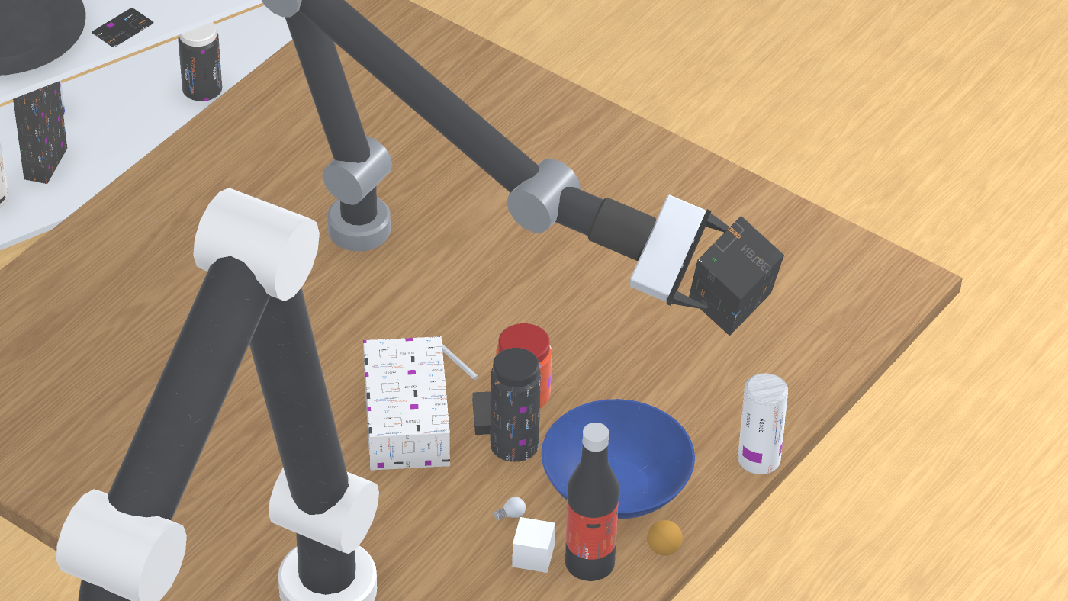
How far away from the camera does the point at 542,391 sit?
3.874 metres

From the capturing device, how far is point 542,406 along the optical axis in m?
3.893

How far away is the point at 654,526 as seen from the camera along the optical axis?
371.2 cm

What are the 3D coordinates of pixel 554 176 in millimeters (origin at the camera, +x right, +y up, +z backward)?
(25, 151, -3765)

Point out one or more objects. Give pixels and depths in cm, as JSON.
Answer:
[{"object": "jar", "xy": [515, 404], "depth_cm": 375.3}, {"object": "bulb", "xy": [511, 509], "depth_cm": 375.2}]

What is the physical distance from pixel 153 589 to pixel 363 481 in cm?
52.6

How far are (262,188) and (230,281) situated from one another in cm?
108.6

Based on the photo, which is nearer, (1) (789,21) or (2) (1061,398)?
(2) (1061,398)

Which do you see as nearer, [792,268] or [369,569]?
[369,569]

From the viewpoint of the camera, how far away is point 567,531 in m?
3.671

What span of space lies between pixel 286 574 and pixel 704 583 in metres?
1.009

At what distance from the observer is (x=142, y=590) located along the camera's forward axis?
3.031 metres

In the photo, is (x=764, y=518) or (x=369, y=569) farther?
(x=764, y=518)

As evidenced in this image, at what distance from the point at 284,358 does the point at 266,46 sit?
6.981ft

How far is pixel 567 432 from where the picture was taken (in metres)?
3.821

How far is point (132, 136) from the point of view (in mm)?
5149

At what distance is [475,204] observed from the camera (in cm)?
416.3

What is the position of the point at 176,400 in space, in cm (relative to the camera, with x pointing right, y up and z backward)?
(-35.6, -10.0, -307.3)
